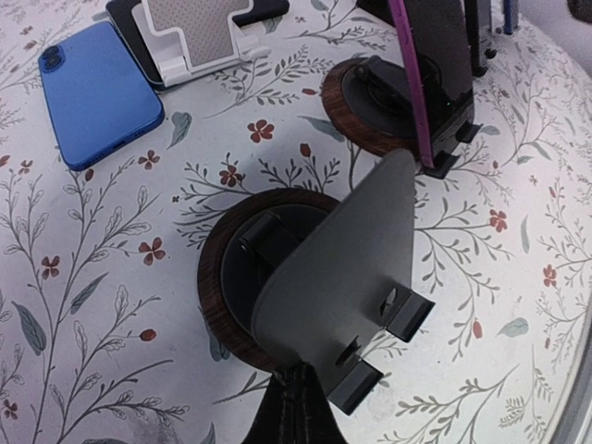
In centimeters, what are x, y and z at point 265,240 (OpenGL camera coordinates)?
(-1.2, -1.0, -13.3)

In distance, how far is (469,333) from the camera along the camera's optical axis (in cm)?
15.3

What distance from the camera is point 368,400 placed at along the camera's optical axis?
0.440 ft

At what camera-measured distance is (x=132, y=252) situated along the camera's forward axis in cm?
14.6

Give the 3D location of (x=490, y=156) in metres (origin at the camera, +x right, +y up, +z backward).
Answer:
(0.151, 0.047, -0.207)

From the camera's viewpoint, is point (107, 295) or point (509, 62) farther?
point (509, 62)

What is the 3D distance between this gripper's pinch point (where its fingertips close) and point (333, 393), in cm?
4.3

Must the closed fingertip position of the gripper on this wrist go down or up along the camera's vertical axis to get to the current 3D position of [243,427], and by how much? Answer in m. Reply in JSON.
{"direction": "down", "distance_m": 0.045}

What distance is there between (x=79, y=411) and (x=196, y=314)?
8.3cm

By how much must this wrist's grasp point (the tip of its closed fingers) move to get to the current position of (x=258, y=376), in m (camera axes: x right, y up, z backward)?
(-0.016, -0.021, -0.039)

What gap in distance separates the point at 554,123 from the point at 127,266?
40.0 cm

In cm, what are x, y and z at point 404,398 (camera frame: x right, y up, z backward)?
(5.6, -9.2, -13.6)

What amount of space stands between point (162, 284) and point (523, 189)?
0.256 metres

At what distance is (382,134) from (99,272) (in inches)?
7.02

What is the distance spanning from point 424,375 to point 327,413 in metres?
0.103

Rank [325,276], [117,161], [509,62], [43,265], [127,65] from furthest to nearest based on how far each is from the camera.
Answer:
[509,62] → [127,65] → [117,161] → [43,265] → [325,276]

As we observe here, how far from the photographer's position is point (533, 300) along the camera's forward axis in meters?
0.166

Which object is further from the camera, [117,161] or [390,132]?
[390,132]

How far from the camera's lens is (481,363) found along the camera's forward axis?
147 mm

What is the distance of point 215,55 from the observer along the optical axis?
6.73 inches

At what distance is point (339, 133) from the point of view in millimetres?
191

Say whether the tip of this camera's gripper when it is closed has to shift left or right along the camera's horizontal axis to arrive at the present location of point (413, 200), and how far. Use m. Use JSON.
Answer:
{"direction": "right", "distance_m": 0.040}

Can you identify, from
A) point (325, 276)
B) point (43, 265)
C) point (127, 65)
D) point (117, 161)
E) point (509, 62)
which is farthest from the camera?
point (509, 62)

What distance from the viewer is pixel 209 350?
0.134 metres

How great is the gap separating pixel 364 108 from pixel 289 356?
15.8cm

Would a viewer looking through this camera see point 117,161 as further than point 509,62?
No

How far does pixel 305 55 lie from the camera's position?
0.217 meters
